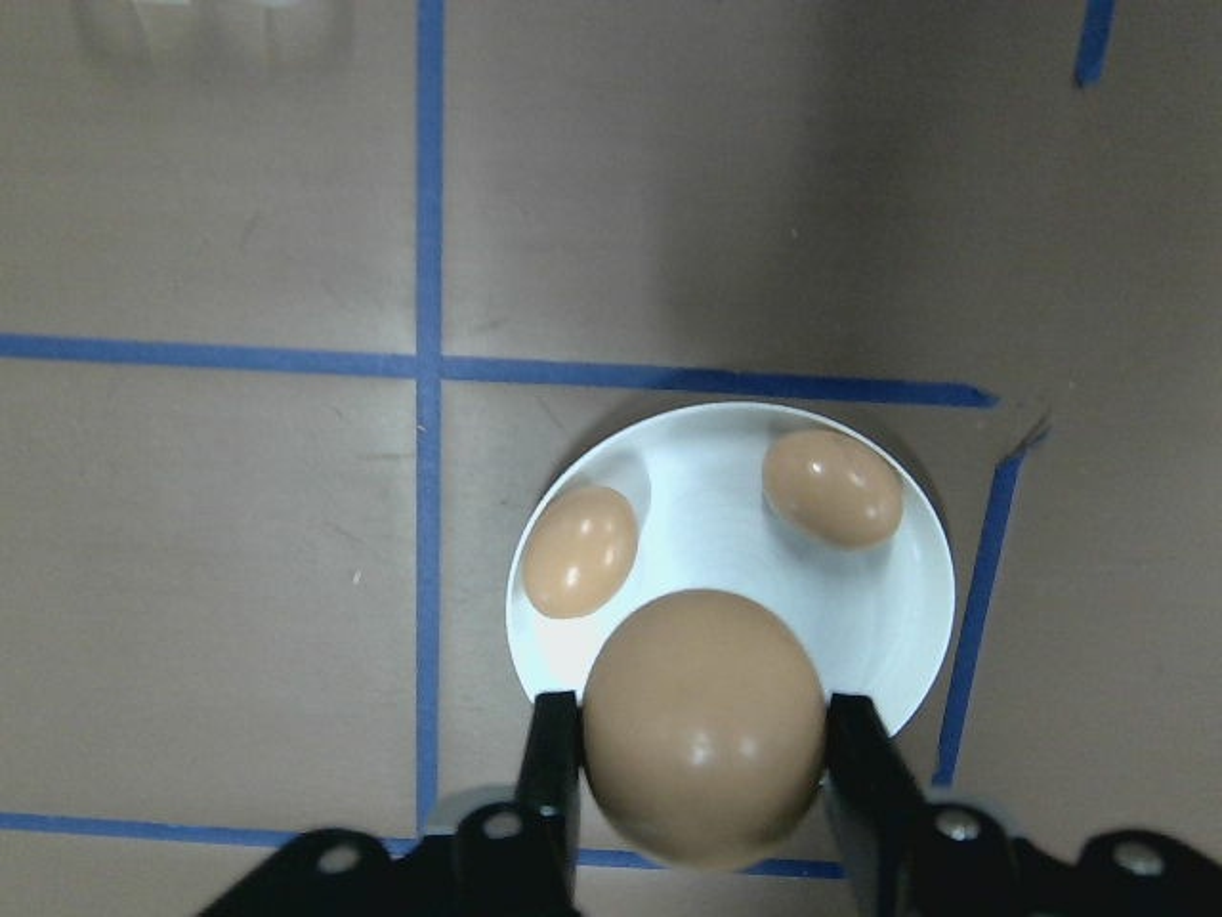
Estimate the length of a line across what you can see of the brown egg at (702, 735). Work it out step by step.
Physical size ≈ 4.5 cm
Endpoints: (694, 866), (711, 591)
Size in the image = √((711 - 694)² + (866 - 591)²) = 276 px
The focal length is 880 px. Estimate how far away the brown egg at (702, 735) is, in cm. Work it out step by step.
Distance from the camera = focal length × physical size / size in the image = 880 × 4.5 / 276 = 14.3 cm
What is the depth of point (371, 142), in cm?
30.7
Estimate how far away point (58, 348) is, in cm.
32.9
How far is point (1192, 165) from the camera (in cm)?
30.6
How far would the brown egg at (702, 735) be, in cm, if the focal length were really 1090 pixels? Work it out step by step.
Distance from the camera = focal length × physical size / size in the image = 1090 × 4.5 / 276 = 17.8 cm
